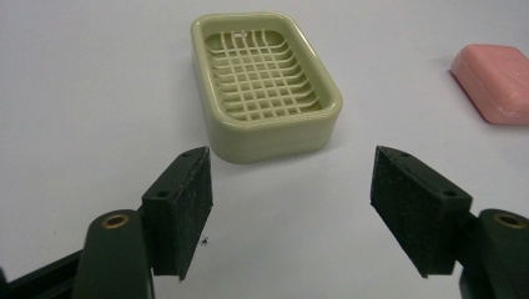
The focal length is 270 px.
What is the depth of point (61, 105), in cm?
18.9
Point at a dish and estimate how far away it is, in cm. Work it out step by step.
Location: (265, 85)
Endpoints: (200, 94), (325, 70)
Apparent span = sqrt((325 - 200)^2 + (94 - 70)^2) = 127 px
Real span: about 8.7 cm
Depth = focal length * real span / apparent span = 270 * 8.7 / 127 = 18.5 cm
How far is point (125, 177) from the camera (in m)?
0.162
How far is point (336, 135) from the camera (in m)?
0.198
